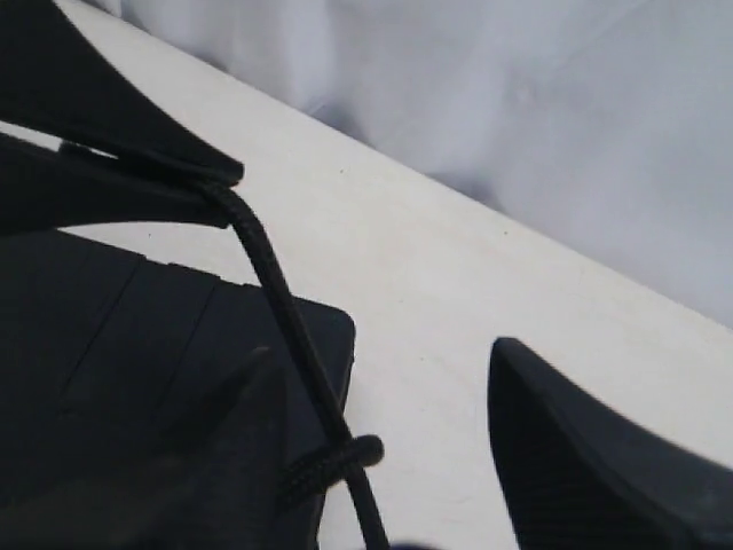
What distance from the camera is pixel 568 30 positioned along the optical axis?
364 mm

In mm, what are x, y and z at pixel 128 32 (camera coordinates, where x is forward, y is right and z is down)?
(502, -208, -194)

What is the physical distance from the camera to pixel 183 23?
19.53 inches

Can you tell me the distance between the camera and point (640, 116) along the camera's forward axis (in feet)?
1.235

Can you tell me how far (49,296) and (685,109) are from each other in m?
0.377

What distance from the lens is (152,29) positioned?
515 mm

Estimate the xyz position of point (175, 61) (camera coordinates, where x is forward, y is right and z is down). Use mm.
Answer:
(491, -164, -165)

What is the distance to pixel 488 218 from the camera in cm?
45.4

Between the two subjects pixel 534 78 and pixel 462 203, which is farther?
pixel 462 203

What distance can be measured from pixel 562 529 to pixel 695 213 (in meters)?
0.378

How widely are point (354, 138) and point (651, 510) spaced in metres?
0.447

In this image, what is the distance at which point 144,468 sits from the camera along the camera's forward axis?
7.4 centimetres

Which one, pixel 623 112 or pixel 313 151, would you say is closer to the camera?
pixel 623 112

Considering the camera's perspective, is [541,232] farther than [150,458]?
Yes

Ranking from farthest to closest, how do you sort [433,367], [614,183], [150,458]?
[614,183]
[433,367]
[150,458]

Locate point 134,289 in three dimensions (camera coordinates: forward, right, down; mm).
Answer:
(267, -108, 17)

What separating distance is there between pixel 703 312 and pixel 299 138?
345mm

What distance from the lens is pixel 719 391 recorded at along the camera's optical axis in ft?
1.290

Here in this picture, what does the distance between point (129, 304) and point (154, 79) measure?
27.2cm

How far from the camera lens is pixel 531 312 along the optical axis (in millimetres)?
400

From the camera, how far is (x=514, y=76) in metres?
0.398

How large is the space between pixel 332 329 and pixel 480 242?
19.3 cm

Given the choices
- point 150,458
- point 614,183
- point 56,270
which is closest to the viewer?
point 150,458
